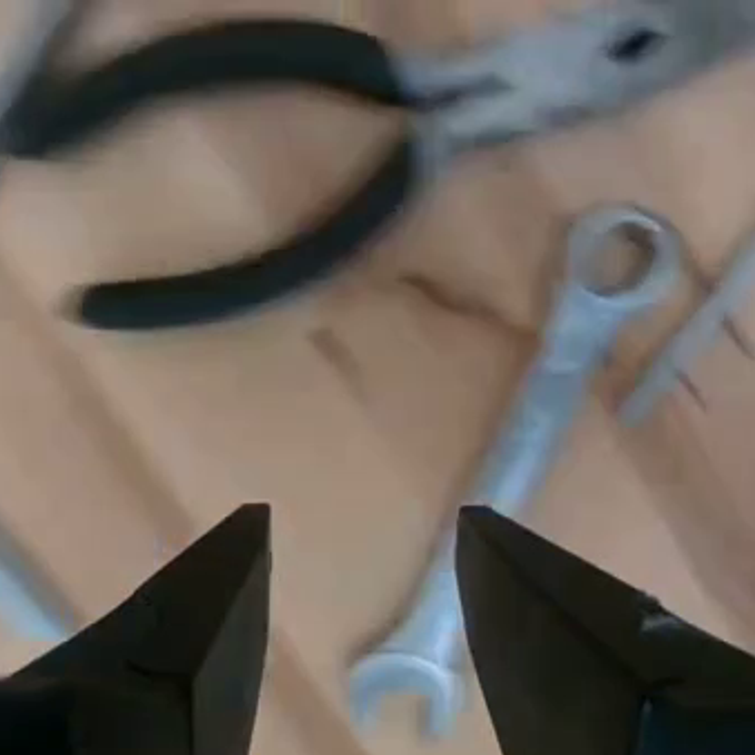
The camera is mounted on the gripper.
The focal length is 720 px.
Suppose the image were accidentally flipped horizontally. Would the black-handled pliers at 252,54 then show up to the right or left of the silver combination wrench at 531,424?
Answer: Right.
Suppose the silver combination wrench at 531,424 slid a tiny bit right within the picture. Would its on-screen distance from the black-handled pliers at 252,54 grow?
Answer: Yes.
